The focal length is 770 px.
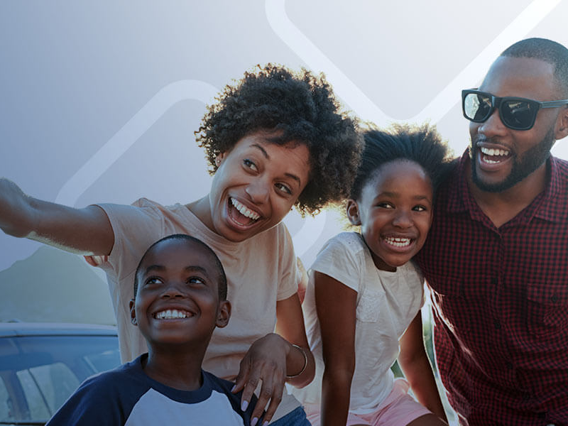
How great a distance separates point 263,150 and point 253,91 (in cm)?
30

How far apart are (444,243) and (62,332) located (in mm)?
1816

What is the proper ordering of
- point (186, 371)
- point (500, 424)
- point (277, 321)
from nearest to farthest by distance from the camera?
1. point (186, 371)
2. point (277, 321)
3. point (500, 424)

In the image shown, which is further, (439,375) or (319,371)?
(439,375)

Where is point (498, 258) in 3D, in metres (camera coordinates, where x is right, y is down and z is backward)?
(0.84, 0.18, -3.13)

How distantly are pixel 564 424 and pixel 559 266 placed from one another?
638mm

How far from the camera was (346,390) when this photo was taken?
2788 mm

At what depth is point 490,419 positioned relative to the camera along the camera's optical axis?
11.0ft

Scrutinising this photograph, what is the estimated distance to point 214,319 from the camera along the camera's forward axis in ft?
7.50

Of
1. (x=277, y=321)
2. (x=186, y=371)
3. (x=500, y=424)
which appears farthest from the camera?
(x=500, y=424)

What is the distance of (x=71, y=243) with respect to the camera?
2081 millimetres

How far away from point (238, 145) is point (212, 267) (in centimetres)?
48

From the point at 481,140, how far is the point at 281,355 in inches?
49.4

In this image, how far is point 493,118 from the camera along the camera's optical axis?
302 centimetres

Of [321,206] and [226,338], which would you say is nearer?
[226,338]

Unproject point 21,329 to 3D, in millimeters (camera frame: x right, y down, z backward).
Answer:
(-1232, 547, -3543)

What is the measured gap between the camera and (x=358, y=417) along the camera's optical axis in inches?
116

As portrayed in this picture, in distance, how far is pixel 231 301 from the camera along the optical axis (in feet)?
8.13

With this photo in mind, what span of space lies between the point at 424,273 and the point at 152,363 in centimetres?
142

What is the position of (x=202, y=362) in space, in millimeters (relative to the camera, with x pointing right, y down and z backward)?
(-253, 466, -2397)

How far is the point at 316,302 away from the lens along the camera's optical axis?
2899 millimetres

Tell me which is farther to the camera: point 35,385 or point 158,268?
point 35,385

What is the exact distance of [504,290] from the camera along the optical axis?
314 cm
